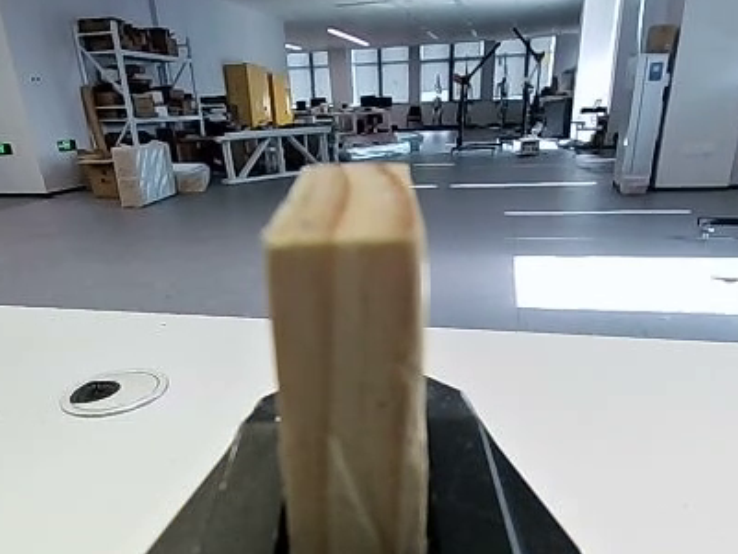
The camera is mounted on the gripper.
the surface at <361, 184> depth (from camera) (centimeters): 6.7
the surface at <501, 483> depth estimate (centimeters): 6.3
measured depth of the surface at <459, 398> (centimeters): 7.6
